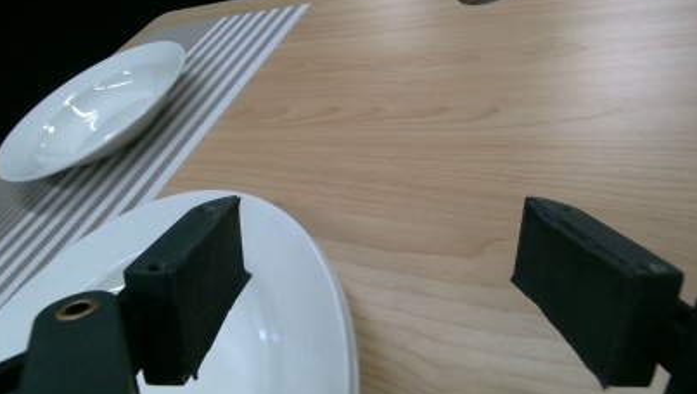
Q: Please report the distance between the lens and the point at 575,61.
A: 24.3cm from the camera.
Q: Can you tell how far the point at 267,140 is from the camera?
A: Its depth is about 30.0cm.
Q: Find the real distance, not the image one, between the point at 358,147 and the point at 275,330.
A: Somewhere around 14.6cm.
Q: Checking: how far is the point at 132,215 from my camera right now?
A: It's 21.2cm away.
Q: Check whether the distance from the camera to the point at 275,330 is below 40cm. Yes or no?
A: Yes
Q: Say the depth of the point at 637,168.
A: It's 18.3cm away.
